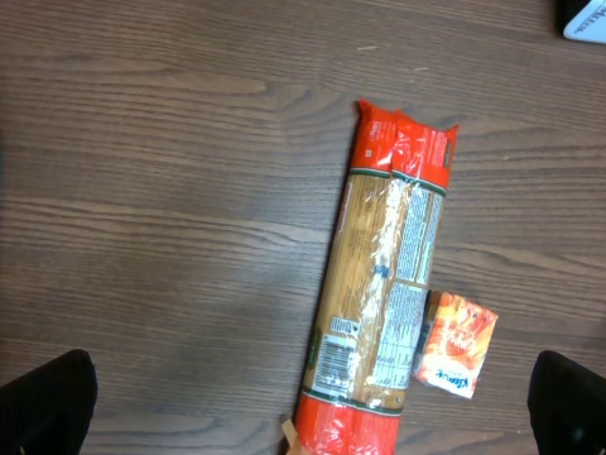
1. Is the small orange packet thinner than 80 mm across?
Yes
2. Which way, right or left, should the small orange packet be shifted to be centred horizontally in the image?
Left
